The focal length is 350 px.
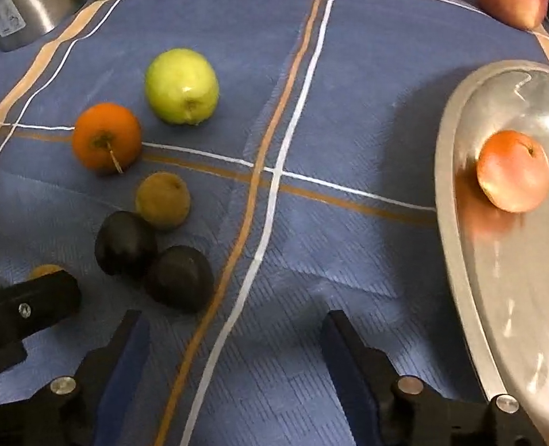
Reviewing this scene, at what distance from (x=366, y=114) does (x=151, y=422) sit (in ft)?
0.584

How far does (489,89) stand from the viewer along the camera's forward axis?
0.153 meters

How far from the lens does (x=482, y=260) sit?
13.8 cm

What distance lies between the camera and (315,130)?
0.574 feet

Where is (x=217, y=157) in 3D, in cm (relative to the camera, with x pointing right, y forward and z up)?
(-2.8, 17.1, 3.3)

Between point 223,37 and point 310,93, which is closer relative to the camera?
point 310,93

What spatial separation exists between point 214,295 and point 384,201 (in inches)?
3.35

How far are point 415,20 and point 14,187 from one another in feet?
0.994

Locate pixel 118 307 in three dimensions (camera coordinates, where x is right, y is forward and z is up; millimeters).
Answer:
(-66, 138, -37)

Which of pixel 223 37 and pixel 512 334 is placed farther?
pixel 223 37

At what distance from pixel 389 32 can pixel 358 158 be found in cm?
12.1

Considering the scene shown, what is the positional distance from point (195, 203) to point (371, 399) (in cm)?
11.6

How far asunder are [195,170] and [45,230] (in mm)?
87

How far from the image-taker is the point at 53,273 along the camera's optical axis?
0.126m

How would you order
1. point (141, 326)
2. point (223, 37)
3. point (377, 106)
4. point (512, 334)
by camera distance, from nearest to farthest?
point (141, 326)
point (512, 334)
point (377, 106)
point (223, 37)

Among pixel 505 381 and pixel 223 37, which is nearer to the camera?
pixel 505 381

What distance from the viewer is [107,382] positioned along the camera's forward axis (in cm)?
7.1

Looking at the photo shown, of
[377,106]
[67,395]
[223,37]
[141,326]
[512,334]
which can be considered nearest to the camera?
[67,395]

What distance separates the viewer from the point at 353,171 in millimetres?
163

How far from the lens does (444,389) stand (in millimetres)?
116

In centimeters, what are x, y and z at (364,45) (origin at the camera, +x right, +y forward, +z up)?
(6.2, 20.7, 11.6)

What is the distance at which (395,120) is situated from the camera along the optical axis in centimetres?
17.6

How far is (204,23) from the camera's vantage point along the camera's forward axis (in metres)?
0.231
